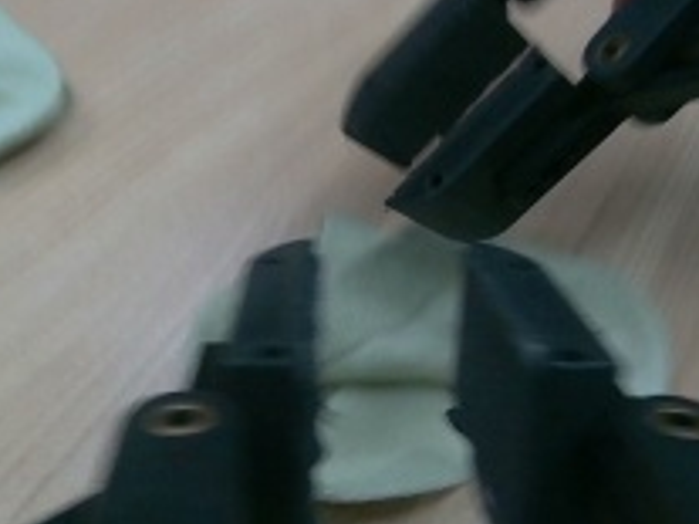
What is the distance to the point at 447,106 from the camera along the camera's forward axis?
164mm

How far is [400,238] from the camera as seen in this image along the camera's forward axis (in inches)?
7.70

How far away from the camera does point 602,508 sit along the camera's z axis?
0.077 metres

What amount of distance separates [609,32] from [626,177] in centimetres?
11.7

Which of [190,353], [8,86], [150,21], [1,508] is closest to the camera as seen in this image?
[1,508]

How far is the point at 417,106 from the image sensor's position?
16.2cm

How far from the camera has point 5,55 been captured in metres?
0.227

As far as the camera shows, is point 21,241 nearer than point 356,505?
No

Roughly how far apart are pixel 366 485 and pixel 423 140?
0.252 feet

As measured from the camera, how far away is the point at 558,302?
90mm

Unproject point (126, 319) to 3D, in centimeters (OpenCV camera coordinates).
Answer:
(-5.6, 1.4, 18.2)

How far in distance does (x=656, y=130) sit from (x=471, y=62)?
128 mm

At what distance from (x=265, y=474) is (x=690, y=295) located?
0.536 feet

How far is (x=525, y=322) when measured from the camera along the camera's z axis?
0.277 feet

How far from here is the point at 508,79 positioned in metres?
0.137

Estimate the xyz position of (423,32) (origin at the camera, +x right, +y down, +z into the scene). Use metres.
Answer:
(0.016, -0.049, 0.157)

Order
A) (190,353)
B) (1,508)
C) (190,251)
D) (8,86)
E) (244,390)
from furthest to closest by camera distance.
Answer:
(8,86), (190,251), (190,353), (1,508), (244,390)

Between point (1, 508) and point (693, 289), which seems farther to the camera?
point (693, 289)

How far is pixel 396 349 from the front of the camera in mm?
174

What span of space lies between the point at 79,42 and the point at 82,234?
102 mm

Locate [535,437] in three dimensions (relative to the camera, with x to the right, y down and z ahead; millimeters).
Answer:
(20, 19, 78)

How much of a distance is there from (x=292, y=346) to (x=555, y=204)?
0.163 m

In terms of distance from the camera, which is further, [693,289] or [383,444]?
[693,289]
